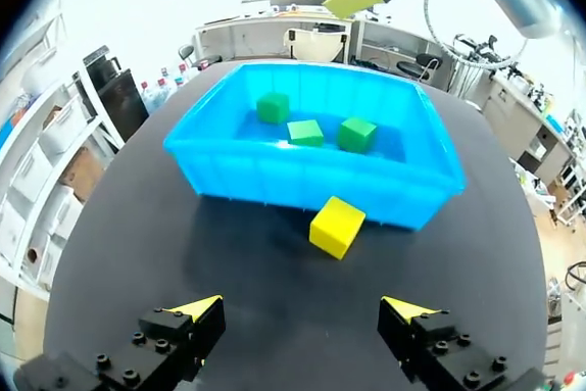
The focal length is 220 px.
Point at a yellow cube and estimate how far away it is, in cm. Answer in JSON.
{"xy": [336, 227], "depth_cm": 14.7}
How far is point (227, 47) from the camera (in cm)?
200.1
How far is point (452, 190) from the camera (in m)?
0.12
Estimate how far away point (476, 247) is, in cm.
17.2
